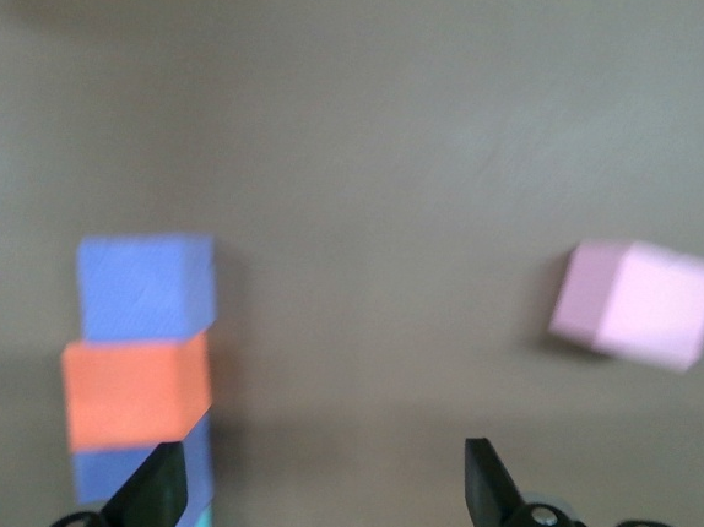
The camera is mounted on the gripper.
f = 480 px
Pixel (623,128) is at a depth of 32.1 cm.
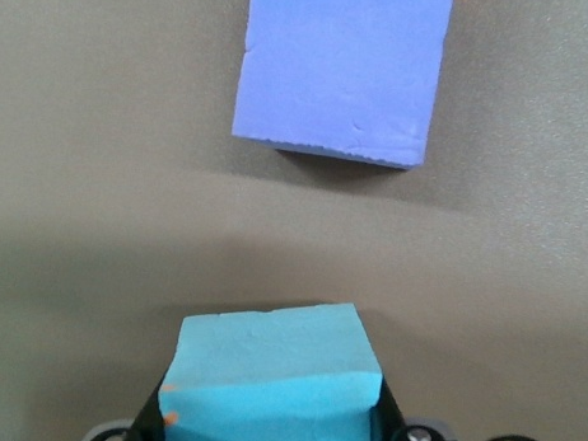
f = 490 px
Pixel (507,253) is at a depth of 19.4 cm.
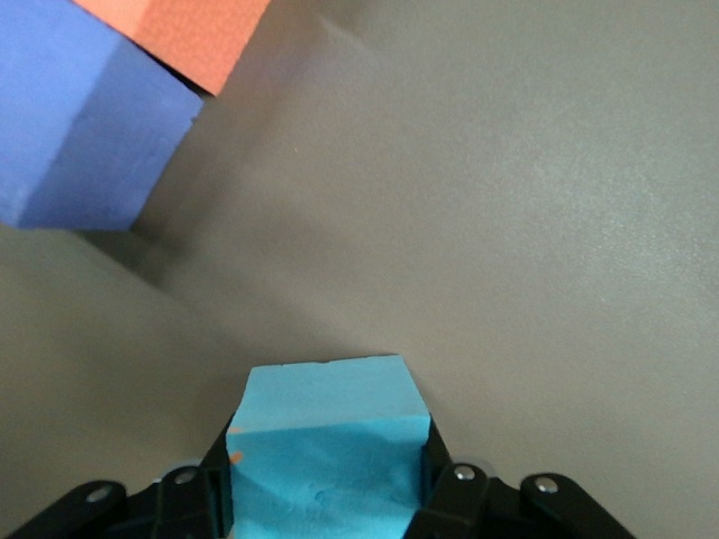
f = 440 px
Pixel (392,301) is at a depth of 17.5 cm.
